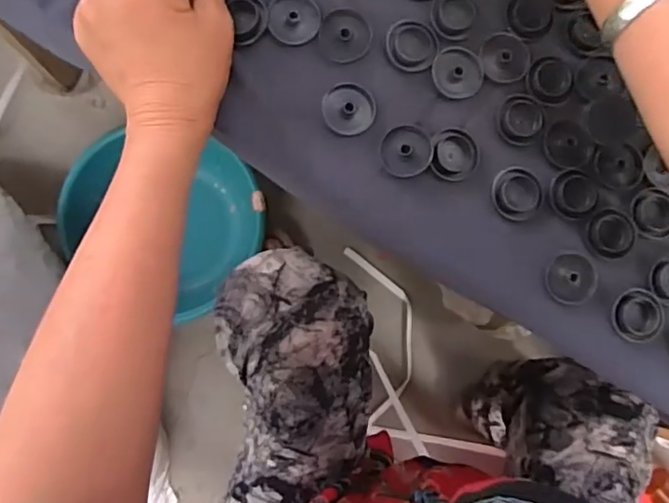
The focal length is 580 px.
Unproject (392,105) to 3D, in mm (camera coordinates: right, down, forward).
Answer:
(37, -93, 369)

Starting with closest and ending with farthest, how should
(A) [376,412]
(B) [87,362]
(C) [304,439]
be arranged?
(B) [87,362]
(C) [304,439]
(A) [376,412]

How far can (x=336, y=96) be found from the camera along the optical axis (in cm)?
36.7

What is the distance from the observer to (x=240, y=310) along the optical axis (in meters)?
0.431

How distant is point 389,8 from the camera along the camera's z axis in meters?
0.374

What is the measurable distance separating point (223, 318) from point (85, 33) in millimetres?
223

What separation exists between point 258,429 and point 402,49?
287 millimetres

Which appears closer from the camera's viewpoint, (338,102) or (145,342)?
(145,342)

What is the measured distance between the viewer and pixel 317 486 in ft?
1.430

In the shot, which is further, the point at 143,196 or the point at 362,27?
the point at 362,27

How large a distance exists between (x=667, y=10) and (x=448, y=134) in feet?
0.423

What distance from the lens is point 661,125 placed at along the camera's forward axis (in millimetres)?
309

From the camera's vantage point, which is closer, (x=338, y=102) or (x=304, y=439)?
(x=338, y=102)

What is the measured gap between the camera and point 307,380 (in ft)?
1.350

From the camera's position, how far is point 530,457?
1.634ft

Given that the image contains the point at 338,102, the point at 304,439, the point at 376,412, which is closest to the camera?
the point at 338,102

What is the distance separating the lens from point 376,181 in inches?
14.59

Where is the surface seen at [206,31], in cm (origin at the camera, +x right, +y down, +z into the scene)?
(-7.2, -12.3, 32.4)

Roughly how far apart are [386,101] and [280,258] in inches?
5.70

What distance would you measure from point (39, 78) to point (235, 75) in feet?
1.917

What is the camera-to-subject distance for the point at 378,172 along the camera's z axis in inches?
14.55

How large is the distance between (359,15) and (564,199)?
0.583ft

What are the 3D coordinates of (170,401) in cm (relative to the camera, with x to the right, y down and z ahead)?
(-22.7, 20.8, 80.4)
